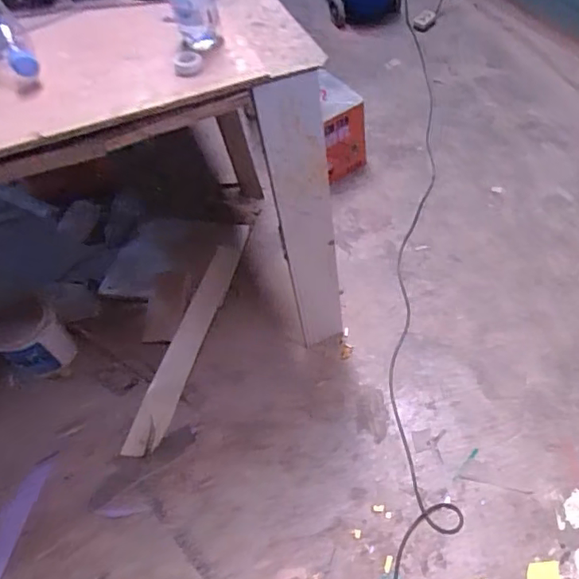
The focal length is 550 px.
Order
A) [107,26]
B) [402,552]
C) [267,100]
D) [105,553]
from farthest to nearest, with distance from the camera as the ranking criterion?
[105,553] → [402,552] → [107,26] → [267,100]

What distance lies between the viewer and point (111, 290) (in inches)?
69.73

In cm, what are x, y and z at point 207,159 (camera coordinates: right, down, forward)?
(-25.5, -44.6, 204.4)

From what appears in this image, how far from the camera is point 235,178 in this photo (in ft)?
6.66

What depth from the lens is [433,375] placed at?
4.862ft

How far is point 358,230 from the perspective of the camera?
182.9 centimetres

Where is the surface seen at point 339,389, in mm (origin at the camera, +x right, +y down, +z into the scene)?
(146, 275, 1498)

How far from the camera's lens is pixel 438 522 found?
1.24 meters

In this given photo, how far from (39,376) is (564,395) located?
143.0 cm

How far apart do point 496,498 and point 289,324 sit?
0.74 meters

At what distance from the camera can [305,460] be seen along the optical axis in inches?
54.38

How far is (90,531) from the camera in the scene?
1.38m

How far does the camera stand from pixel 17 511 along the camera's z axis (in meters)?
1.48

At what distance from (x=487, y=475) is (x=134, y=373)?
97.6 cm

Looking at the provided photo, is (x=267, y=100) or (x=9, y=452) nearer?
(x=267, y=100)

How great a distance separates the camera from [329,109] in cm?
182.5

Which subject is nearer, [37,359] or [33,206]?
[37,359]

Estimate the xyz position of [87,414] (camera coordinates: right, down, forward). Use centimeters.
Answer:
(-50.4, 33.5, 159.0)

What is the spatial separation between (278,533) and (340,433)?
27.5cm

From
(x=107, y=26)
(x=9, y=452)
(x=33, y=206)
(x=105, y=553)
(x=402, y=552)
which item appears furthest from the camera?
(x=33, y=206)

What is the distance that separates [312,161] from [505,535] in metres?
0.94

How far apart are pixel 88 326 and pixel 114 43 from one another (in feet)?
3.05

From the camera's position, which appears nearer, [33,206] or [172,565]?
[172,565]
